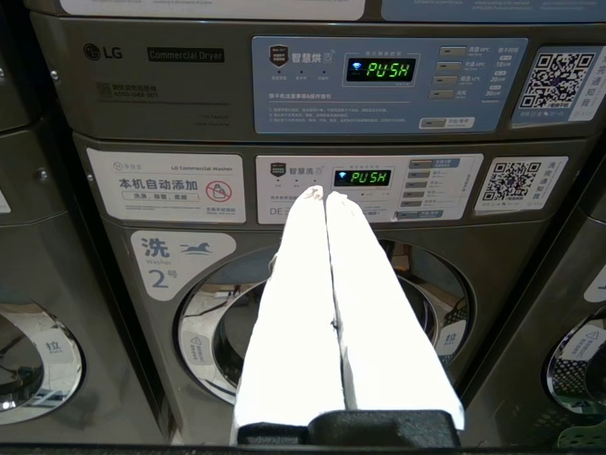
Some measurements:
Estimate the camera's range to the control panels near (390,84). [mm] No need to be exact. Digits only.
439
Please report the distance between the lens and pixel (192,135). [mm] No need to be exact. Digits only.
463
What distance separates pixel (421,203) from the camera (mm)? No need to be exact. Digits only.
551
How far does the camera sit from pixel (560,406) (mm)? No need to be exact. Digits only.
913
Let me know whether pixel (198,30) is farther from the camera than 700 millimeters.
no
